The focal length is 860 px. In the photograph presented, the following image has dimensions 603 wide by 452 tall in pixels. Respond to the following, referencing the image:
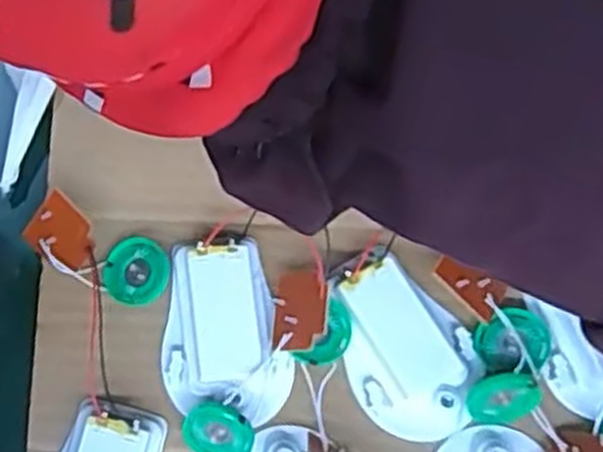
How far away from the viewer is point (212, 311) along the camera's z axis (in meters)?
0.351

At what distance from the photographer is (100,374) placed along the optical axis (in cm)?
34.6

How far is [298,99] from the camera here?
0.697ft

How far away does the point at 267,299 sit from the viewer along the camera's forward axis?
0.359 meters

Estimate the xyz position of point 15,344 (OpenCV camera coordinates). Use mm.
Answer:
(-122, 50, 350)

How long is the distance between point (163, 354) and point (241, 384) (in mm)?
36

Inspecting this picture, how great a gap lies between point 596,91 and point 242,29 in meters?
0.083

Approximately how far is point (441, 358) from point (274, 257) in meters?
0.080

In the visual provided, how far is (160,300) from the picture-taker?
0.360 m

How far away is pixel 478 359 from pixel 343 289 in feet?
0.206

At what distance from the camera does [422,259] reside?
375 millimetres

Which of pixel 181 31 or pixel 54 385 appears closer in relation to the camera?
pixel 181 31

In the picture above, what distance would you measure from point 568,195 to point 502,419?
0.178m

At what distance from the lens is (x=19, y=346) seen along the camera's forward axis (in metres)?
0.350

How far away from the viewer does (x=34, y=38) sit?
7.57 inches

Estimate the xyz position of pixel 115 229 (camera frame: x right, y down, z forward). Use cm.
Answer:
(-8.2, 0.1, 36.6)

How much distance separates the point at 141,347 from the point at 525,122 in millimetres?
205

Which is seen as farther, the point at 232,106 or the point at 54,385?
the point at 54,385

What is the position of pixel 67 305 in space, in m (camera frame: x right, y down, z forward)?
(-0.100, 0.034, 0.352)

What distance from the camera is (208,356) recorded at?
346 mm
